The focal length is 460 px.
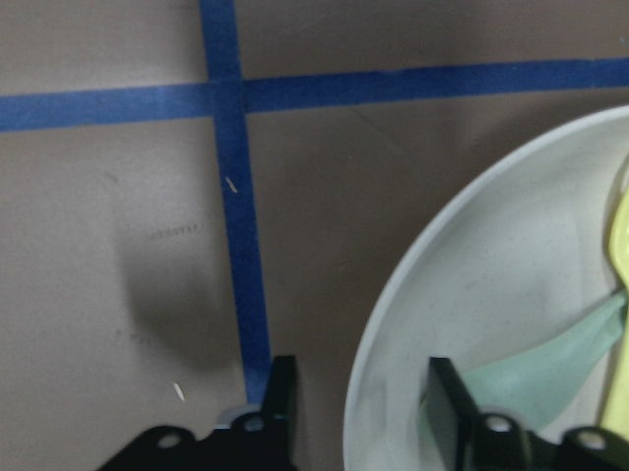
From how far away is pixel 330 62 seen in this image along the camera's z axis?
0.500ft

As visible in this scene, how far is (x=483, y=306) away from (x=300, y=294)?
7.0 centimetres

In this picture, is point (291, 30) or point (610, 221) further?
point (610, 221)

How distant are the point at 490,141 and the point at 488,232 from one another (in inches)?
1.35

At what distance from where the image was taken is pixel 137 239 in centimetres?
15.3

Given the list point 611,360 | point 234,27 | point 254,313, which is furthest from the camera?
point 611,360

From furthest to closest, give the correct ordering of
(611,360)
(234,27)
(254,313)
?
(611,360), (254,313), (234,27)

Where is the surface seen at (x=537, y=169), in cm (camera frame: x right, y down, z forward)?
(7.8, -2.3, 15.9)

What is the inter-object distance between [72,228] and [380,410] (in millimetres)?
126

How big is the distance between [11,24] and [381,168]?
0.12 metres

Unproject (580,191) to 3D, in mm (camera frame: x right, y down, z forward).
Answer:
(98, -16, 166)

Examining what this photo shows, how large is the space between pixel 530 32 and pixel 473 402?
0.424ft

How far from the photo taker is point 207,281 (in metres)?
0.16

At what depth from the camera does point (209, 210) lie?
0.510ft

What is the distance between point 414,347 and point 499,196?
0.206 feet

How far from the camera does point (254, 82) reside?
5.88 inches

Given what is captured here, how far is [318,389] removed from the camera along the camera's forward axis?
17.7cm

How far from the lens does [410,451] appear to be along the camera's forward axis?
0.18 m

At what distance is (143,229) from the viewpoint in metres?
0.15

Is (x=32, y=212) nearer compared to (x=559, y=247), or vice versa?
(x=32, y=212)

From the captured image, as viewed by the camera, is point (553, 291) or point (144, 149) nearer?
point (144, 149)

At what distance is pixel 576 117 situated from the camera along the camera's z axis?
0.17m

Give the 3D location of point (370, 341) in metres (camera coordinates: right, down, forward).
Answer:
(0.020, 0.038, 0.164)
